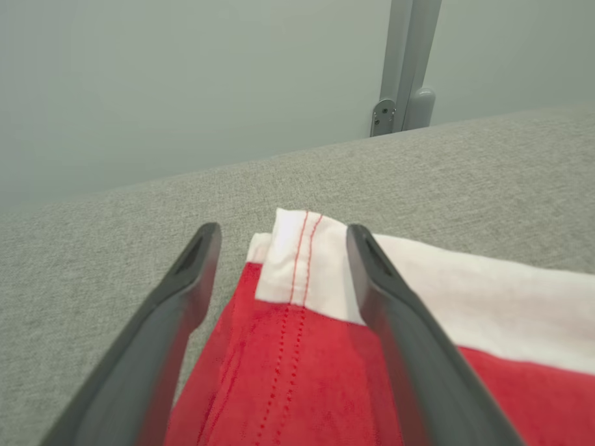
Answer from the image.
Is the distance from the camera to the spot at pixel <29, 31> smaller than the distance from the camera to the spot at pixel <2, 196>? (yes/no) Yes.
Which of these is closer to the viewer: the spot at pixel <475, 197> or the spot at pixel <381, 301>? The spot at pixel <381, 301>.
Can you see whether the spot at pixel <36, 63> or the spot at pixel <144, 349> is farther from the camera? The spot at pixel <36, 63>.
i need the depth for the spot at pixel <304, 81> About 0.453m.
dist the spot at pixel <2, 196> to the spot at pixel <381, 301>? About 0.640m.
I want to know how far the spot at pixel <36, 63> is from the spot at pixel <475, 197>. About 0.488m.
